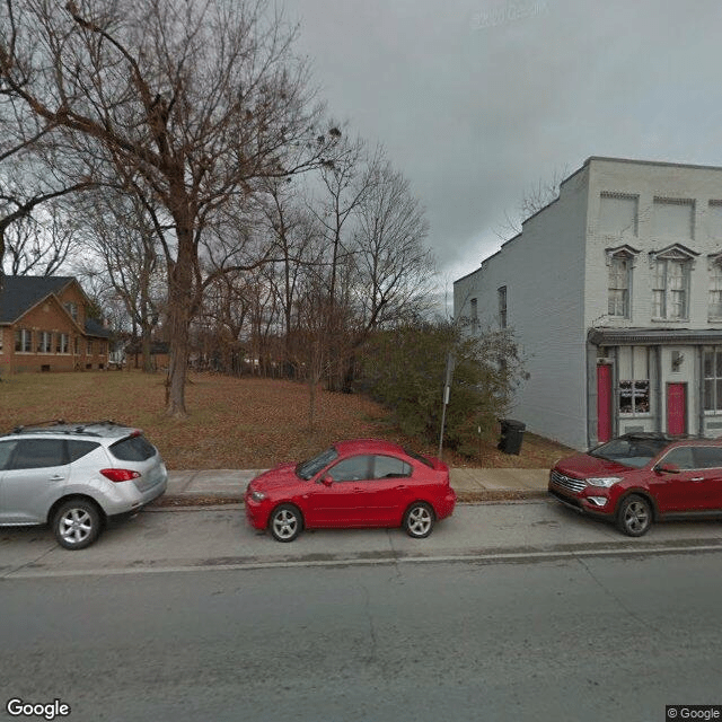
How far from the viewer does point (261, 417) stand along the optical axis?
50.2 feet

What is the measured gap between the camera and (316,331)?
11422mm

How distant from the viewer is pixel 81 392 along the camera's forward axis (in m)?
20.4

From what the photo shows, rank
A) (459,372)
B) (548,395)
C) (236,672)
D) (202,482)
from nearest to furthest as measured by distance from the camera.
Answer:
(236,672), (202,482), (459,372), (548,395)

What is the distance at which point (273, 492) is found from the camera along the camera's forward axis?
5.75m

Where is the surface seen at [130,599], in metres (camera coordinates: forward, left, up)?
(4.17, 2.39, -2.47)

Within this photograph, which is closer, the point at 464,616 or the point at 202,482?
the point at 464,616

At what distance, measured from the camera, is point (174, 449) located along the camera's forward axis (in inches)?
418

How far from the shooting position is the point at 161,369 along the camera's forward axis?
4538cm

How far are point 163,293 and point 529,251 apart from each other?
20.8 metres

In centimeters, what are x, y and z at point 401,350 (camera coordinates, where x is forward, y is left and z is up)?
(1096, -109, 29)

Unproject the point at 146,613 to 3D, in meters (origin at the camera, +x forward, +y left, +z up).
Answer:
(3.93, 2.10, -2.46)

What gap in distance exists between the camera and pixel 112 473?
18.5ft

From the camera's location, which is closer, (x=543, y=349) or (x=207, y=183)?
(x=207, y=183)

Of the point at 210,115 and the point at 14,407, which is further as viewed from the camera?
the point at 14,407

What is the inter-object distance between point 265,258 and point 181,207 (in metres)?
3.44

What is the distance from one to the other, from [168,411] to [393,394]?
831 centimetres

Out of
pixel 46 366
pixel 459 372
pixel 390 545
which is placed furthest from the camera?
pixel 46 366

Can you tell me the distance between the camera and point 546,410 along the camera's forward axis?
1495cm

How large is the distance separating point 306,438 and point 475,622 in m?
8.81

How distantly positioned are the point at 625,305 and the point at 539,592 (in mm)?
11846

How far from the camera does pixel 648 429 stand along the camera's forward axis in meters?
13.3

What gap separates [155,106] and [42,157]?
10.9ft
